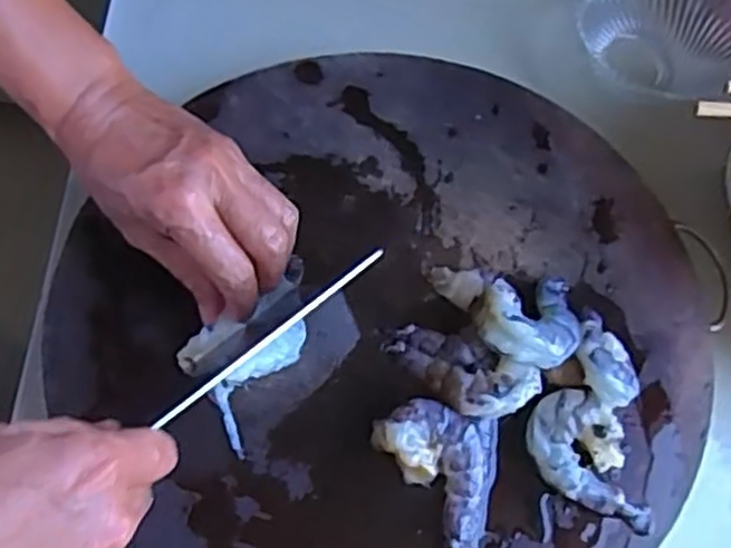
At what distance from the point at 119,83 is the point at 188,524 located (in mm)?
236

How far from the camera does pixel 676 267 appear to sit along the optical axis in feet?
1.633

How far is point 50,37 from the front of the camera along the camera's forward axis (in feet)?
1.312

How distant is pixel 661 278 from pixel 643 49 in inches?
8.24

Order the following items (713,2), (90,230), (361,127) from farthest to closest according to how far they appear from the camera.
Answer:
(713,2)
(361,127)
(90,230)

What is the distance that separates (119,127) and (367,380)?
7.57 inches

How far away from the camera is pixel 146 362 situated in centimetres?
44.0

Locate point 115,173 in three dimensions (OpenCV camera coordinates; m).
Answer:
(-0.127, -0.050, 0.395)

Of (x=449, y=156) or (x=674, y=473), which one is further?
(x=449, y=156)

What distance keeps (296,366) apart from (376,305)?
62 millimetres

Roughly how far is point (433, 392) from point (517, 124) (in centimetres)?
19.5

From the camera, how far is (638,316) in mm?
480

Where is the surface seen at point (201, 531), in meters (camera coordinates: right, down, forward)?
(-0.087, 0.136, 0.406)

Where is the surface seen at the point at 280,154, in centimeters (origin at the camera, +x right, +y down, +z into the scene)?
(-5.5, -7.5, 50.6)

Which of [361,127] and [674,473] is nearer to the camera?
[674,473]

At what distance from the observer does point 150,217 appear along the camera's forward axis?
15.42 inches

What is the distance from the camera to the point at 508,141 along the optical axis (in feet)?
1.718

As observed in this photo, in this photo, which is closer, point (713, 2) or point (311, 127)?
point (311, 127)

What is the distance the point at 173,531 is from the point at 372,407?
12.6 centimetres

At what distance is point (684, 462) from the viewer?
44.7 cm

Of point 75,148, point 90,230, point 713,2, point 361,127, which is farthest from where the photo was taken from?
point 713,2

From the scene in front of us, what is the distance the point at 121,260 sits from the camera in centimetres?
46.6

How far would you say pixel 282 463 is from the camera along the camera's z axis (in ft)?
1.404
